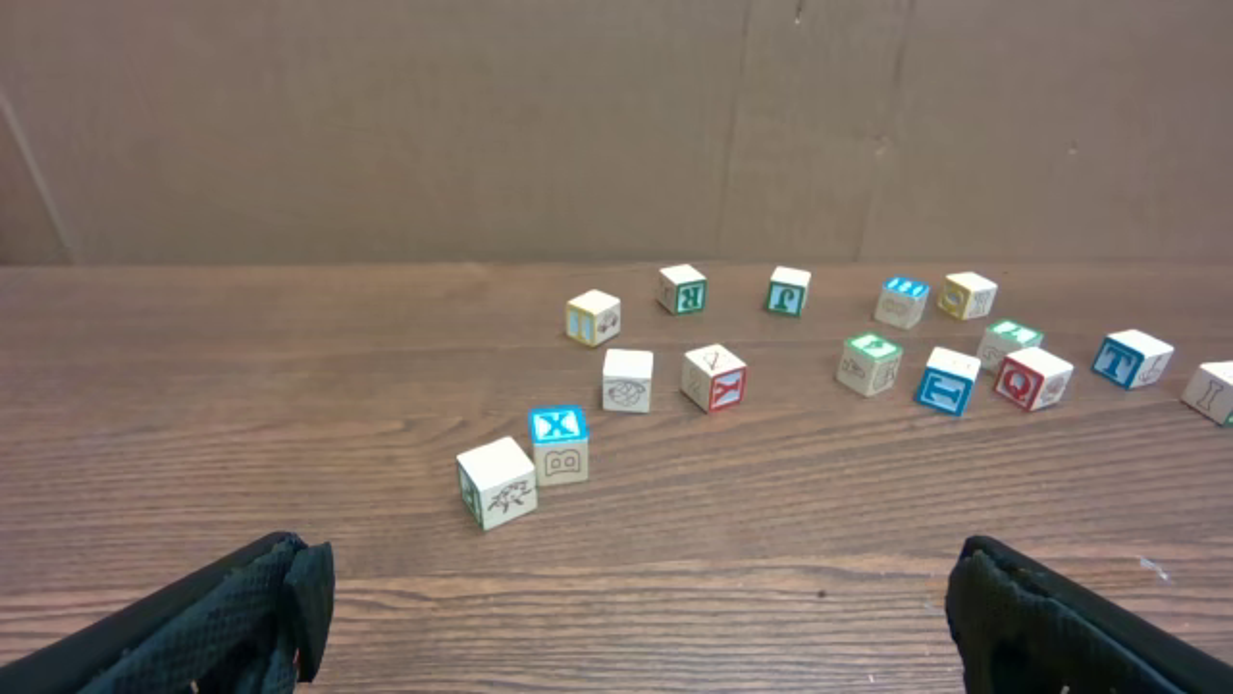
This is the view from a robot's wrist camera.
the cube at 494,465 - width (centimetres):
4
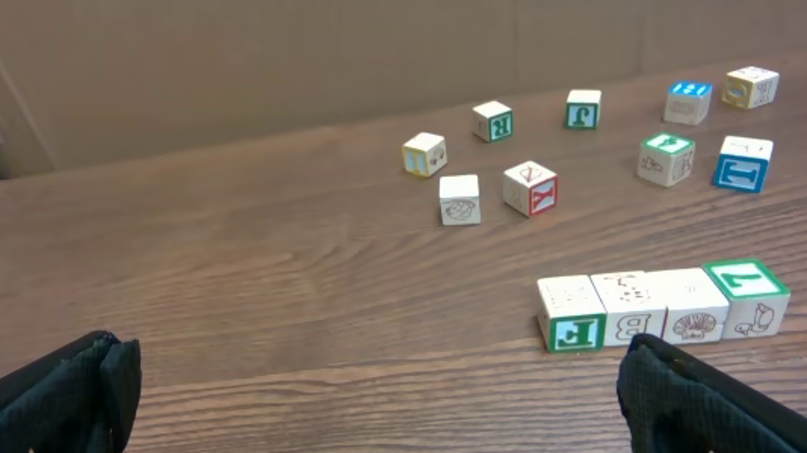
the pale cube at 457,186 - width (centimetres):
3
